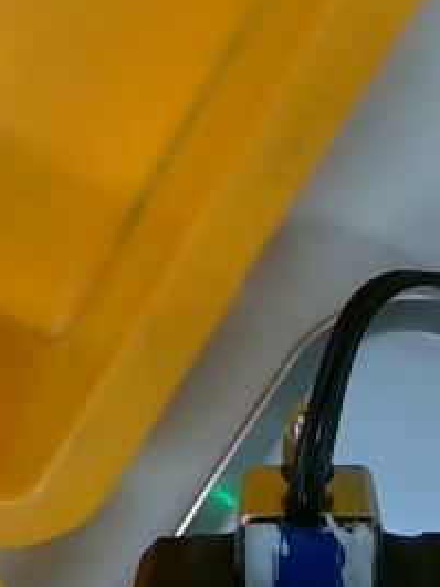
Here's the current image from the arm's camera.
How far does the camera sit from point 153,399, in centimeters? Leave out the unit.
21.4
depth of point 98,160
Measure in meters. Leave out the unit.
0.254
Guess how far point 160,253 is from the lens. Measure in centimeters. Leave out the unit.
21.1
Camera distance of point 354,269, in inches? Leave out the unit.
10.7
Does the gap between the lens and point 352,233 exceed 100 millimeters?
Yes.
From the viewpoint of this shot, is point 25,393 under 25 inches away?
Yes.
